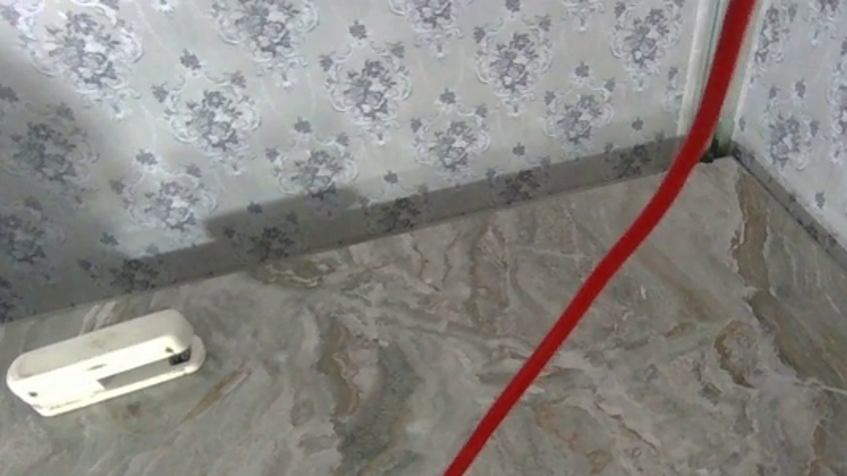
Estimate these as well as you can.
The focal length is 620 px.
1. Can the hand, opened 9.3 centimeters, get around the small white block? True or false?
true
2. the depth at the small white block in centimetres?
Estimated at 38.2 centimeters.
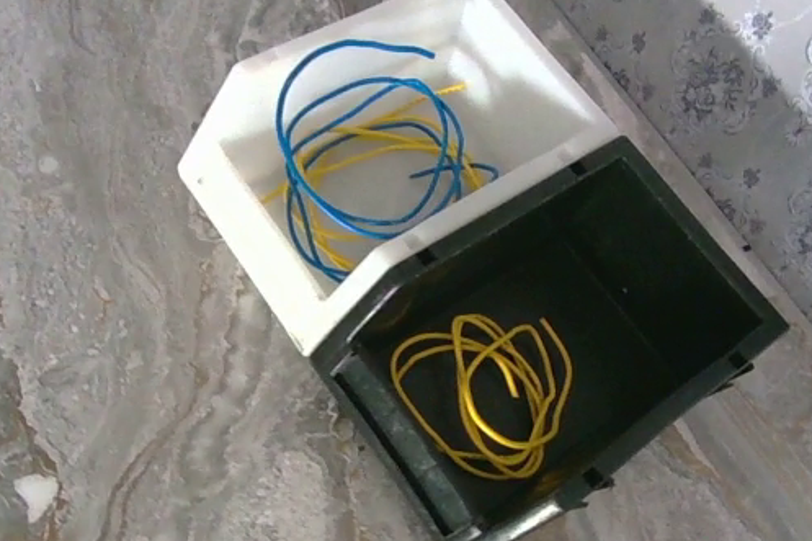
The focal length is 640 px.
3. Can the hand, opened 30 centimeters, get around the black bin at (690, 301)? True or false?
true
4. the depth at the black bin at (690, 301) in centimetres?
Estimated at 31.4 centimeters.
